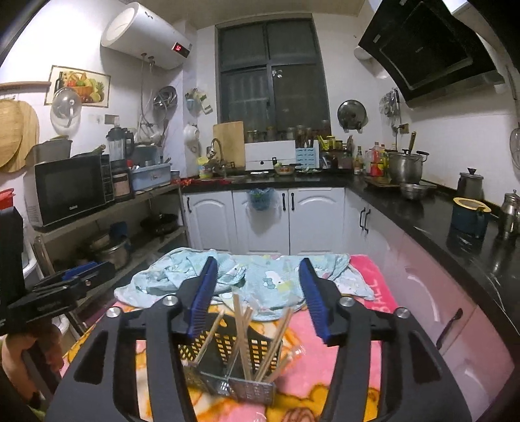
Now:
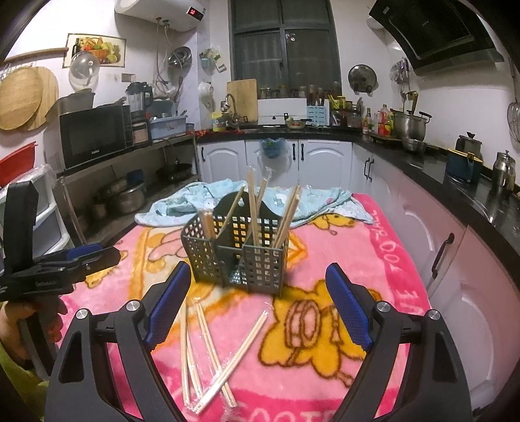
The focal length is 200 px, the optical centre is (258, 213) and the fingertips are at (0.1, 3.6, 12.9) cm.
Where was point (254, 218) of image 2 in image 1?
[241, 339]
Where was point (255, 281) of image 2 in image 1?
[245, 396]
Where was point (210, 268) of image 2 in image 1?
[195, 379]
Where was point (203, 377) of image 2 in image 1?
out of view
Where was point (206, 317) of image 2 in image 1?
out of view
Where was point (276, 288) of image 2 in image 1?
[267, 399]
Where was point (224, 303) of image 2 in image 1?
[214, 412]
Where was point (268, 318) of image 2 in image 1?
out of view
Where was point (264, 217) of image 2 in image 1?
[252, 338]
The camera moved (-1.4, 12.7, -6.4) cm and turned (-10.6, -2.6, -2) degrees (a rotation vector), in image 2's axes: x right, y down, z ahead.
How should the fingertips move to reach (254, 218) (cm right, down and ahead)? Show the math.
Match in image 1: (241, 339)
Lens distortion: too large to triangulate
Depth by eye ≈ 33.0 cm
Right of the camera = (x − centre x) × depth ÷ focal length = (254 − 258) × 33.0 ÷ 200 = -0.7 cm
Down from the camera = (y − centre y) × depth ÷ focal length = (218 − 213) × 33.0 ÷ 200 = 0.8 cm
Offset = (right, down, depth) − fingertips = (-0.7, 0.8, 33.0) − (0.1, 3.6, 12.9) = (-0.8, -2.8, 20.1) cm
Is that point where the fingertips would close? no
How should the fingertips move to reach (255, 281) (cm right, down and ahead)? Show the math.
Match in image 1: (245, 396)
Lens distortion: too large to triangulate
Depth by eye ≈ 32.8 cm
Right of the camera ≈ -0.4 cm
Down from the camera ≈ 11.6 cm
Offset = (right, down, depth) − fingertips = (-0.4, 11.6, 32.8) − (0.1, 3.6, 12.9) = (-0.5, 8.0, 19.9) cm
Is that point where the fingertips would close? no
